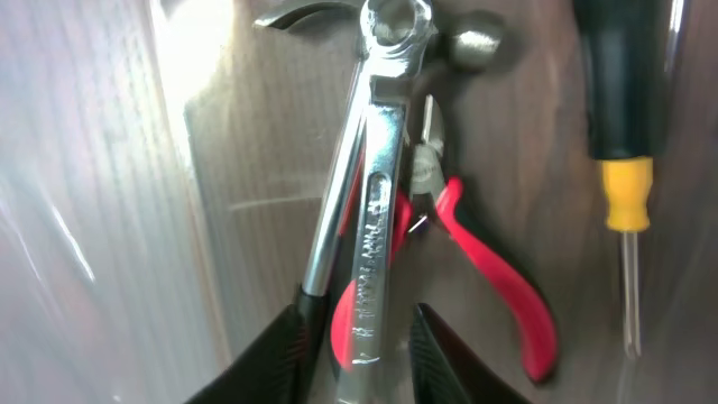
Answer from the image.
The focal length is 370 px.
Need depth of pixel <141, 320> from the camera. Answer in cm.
16.2 centimetres

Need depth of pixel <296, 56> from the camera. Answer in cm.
12.0 centimetres

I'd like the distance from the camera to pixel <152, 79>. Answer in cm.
13.0 centimetres

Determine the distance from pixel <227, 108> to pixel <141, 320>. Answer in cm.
10.6 centimetres

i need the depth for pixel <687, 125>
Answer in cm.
11.3 centimetres

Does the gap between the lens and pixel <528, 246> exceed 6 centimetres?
yes

